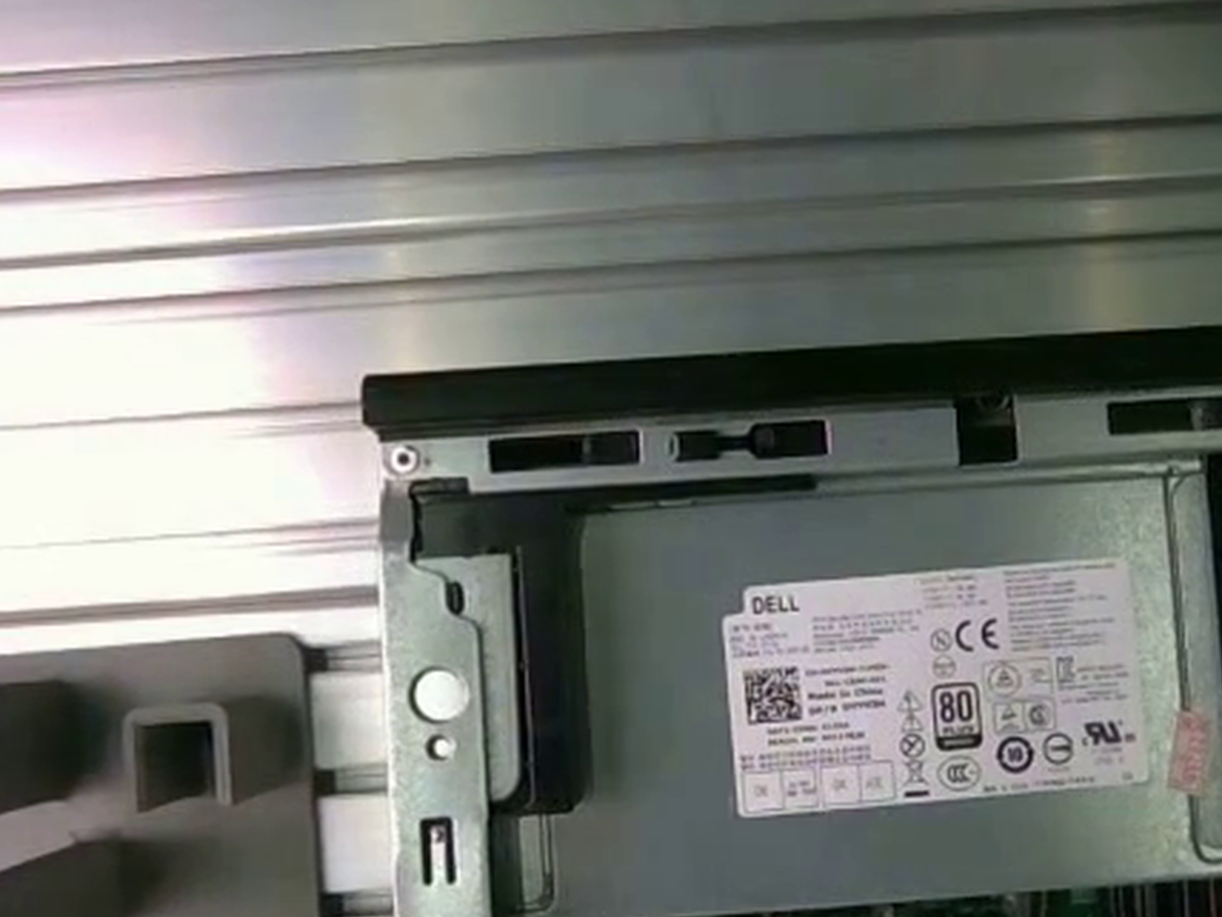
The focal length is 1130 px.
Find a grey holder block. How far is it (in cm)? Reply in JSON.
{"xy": [232, 752], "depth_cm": 32.5}
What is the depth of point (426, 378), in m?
0.20
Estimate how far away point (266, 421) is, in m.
0.37
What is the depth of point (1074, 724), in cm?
21.2
